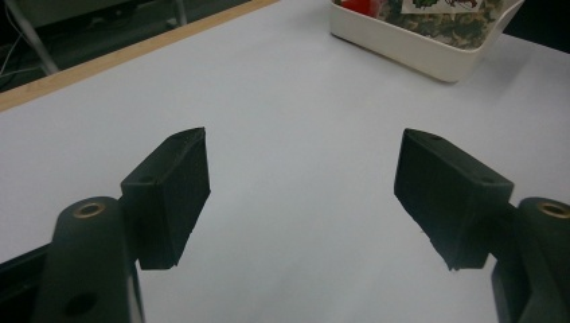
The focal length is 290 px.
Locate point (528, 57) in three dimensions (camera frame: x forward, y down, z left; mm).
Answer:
(448, -162, -377)

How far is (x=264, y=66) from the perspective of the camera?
1.316 feet

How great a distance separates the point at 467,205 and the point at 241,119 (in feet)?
0.91

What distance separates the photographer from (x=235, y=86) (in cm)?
36.7

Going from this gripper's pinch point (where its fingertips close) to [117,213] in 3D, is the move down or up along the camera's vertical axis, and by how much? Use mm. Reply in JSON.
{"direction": "down", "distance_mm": 17}

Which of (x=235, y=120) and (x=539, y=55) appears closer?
(x=235, y=120)

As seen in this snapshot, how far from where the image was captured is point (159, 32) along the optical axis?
1789 millimetres

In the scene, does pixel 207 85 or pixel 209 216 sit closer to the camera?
pixel 209 216

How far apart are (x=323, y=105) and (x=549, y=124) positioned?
0.27 metres

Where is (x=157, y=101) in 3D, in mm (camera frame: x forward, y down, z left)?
(342, -71, 149)

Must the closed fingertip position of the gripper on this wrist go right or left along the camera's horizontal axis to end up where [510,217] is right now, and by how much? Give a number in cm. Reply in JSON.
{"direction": "right", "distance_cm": 5.1}

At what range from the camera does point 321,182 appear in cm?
27.3

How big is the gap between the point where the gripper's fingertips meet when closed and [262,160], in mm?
182

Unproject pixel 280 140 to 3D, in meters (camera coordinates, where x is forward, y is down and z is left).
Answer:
(0.307, -0.022, 0.005)

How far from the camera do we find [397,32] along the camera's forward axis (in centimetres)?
38.4

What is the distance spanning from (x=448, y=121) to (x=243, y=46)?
29.8 centimetres

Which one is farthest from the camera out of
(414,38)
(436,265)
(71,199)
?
(414,38)

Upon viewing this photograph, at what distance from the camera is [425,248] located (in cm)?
23.4

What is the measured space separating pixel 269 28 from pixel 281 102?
197mm

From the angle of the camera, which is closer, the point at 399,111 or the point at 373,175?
the point at 373,175

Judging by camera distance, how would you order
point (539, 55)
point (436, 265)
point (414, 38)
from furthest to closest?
point (539, 55) → point (414, 38) → point (436, 265)

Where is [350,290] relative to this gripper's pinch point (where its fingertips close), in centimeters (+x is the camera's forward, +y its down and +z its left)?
(10.2, 9.7, -4.2)

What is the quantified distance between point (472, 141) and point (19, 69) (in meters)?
1.98

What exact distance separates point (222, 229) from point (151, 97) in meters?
0.20

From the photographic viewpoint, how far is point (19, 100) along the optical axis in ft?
1.17

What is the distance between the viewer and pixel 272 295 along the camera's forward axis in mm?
205

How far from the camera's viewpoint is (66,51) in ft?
5.27
